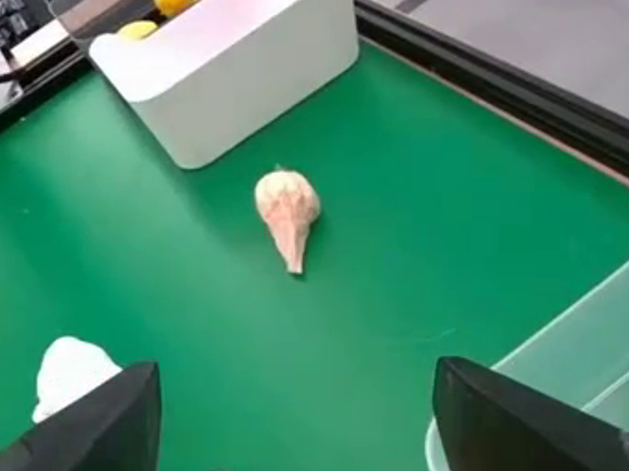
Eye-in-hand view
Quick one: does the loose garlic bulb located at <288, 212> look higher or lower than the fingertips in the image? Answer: The loose garlic bulb located at <288, 212> is higher in the image.
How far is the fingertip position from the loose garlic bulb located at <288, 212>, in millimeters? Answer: 289 mm away.
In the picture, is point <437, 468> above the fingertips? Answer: No.
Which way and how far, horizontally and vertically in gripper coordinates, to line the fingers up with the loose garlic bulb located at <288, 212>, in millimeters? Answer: Move the gripper 25 mm to the right and 37 mm down.
